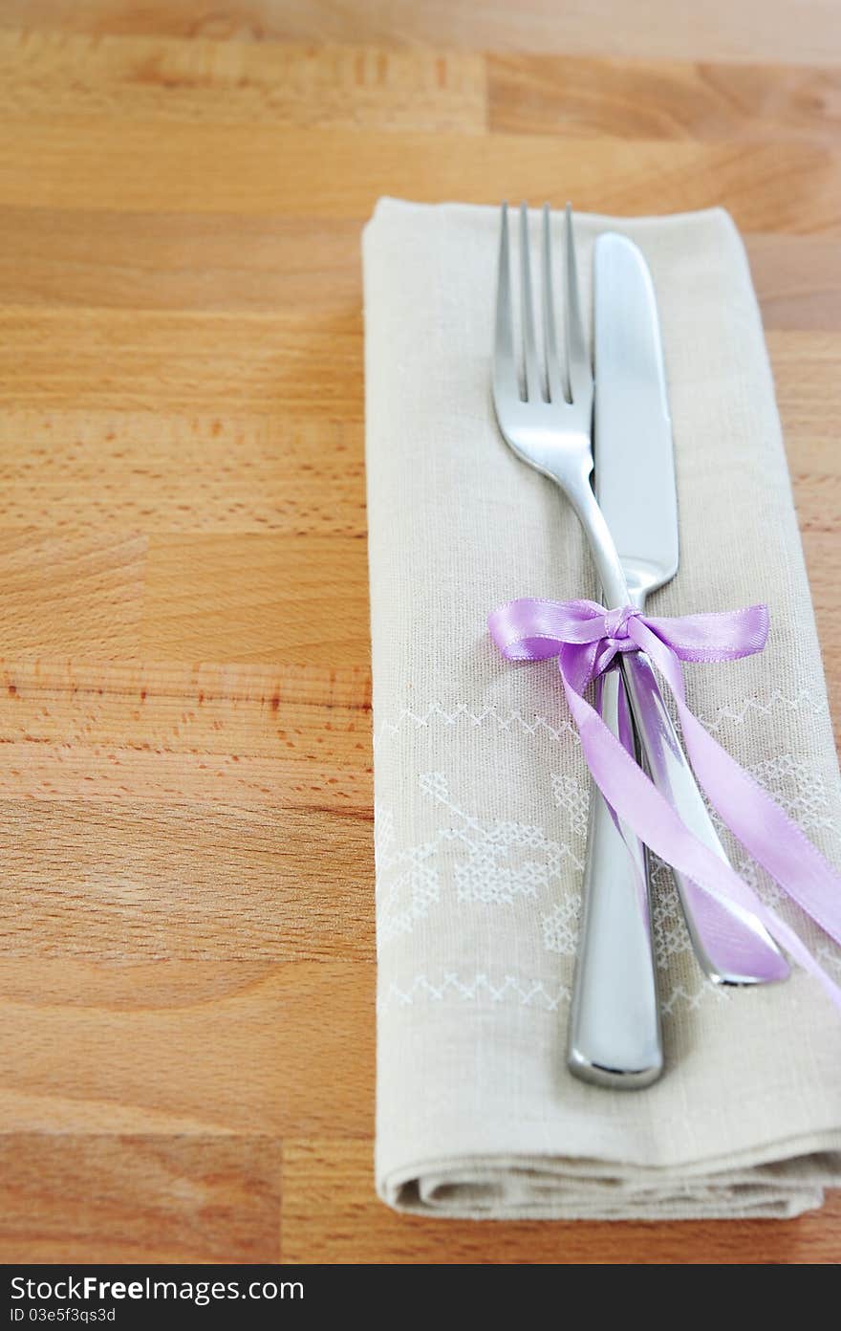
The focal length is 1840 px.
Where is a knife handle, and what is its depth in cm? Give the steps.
Location: (614, 940)
Opposite edges: (614, 668), (619, 1087)
Apparent span = √((619 - 614)² + (1087 - 668)²) = 419 px
Real span ≈ 8.7 cm
Depth = focal length · real span / apparent span = 1840 · 8.7 / 419 = 38.2 cm
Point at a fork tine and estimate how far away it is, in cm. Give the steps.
Location: (549, 316)
Opposite edges: (545, 204), (553, 401)
Apparent span = √((553 - 545)² + (401 - 204)²) = 197 px
Real span ≈ 5.1 cm
Depth = focal length · real span / apparent span = 1840 · 5.1 / 197 = 47.6 cm
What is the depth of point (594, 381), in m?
0.475
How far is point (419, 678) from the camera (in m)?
0.423
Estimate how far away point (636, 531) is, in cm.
44.9
